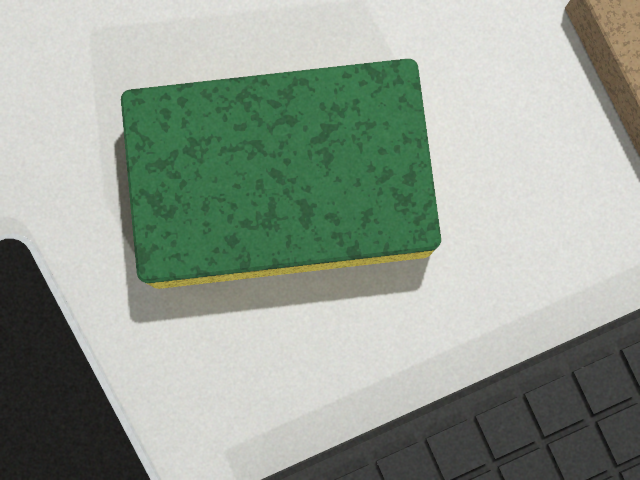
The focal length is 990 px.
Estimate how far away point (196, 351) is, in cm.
36.5
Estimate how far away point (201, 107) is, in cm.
34.7
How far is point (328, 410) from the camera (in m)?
0.363
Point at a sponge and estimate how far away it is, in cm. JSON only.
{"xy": [279, 173], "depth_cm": 34.4}
